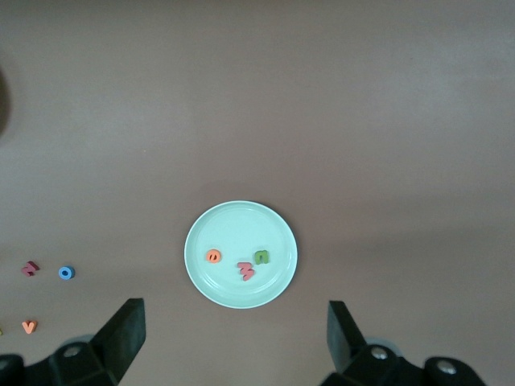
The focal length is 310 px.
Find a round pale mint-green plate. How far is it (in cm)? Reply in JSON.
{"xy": [238, 228], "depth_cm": 55.9}
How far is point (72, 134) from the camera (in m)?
0.55
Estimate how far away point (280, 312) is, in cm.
58.4
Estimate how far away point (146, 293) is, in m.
0.59
